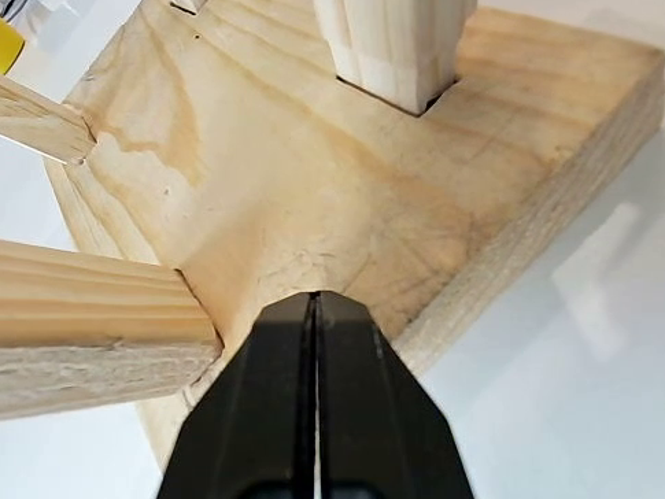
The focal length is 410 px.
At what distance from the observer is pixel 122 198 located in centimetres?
17.9

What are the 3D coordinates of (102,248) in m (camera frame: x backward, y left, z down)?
(-0.172, 0.098, 0.000)

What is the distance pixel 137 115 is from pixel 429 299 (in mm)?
175

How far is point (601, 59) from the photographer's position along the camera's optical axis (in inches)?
3.92

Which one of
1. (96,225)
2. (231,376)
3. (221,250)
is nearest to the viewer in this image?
(231,376)

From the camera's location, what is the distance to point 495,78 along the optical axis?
110mm

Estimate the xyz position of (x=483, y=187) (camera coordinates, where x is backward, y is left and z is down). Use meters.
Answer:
(-0.099, -0.035, -0.014)

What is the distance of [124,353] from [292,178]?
6.9cm

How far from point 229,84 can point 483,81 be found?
0.337 feet

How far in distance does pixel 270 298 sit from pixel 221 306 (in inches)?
0.73

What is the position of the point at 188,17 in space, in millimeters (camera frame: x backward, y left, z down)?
(-213, 72, -116)

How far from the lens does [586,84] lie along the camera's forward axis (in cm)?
9.9

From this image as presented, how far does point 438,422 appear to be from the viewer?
0.199 feet

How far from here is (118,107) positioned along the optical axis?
0.214 m

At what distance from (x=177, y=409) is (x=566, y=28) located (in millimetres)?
143

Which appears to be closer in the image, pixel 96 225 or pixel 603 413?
pixel 603 413

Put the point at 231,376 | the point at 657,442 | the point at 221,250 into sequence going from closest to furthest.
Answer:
the point at 231,376
the point at 657,442
the point at 221,250

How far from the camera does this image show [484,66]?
0.114 m

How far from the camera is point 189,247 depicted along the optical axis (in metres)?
0.142

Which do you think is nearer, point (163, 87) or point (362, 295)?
point (362, 295)

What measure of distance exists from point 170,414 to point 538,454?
0.323 feet

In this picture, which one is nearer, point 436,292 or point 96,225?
point 436,292

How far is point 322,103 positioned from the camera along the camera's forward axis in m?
0.138
